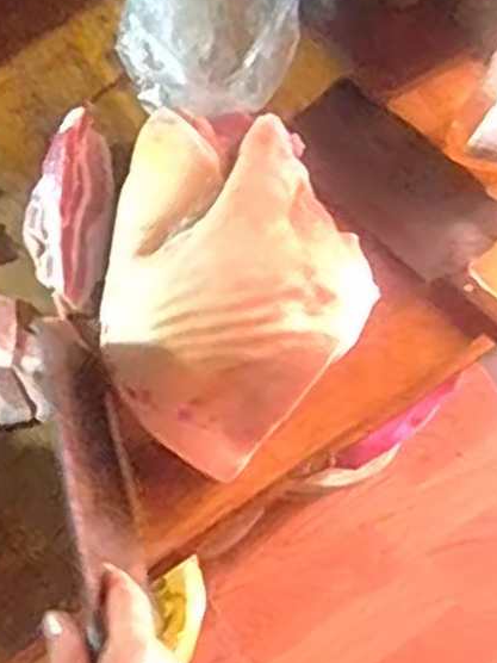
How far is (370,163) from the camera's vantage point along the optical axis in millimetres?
764

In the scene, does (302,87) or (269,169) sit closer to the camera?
(269,169)

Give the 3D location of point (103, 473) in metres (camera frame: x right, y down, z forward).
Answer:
(-0.098, 0.094, 0.626)

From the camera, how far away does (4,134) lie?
752 millimetres

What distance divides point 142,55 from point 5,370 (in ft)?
0.884

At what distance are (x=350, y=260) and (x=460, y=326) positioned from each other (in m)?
0.109

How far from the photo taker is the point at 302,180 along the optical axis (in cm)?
67.2

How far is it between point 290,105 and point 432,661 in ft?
3.060

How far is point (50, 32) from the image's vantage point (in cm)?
78.1

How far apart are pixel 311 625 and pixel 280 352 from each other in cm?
90.3

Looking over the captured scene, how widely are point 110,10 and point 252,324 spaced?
1.144 feet

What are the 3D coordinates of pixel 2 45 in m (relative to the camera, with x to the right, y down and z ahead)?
(-0.214, -0.248, 0.768)

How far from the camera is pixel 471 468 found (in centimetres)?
150.0

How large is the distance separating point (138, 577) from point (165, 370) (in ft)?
0.446

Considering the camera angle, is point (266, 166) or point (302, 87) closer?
point (266, 166)

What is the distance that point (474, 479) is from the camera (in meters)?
1.496

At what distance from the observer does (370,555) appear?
145.0 cm

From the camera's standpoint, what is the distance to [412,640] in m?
1.411

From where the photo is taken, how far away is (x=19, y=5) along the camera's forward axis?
78.1 cm

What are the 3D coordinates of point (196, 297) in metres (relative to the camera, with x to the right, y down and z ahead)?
(-0.036, -0.024, 0.629)
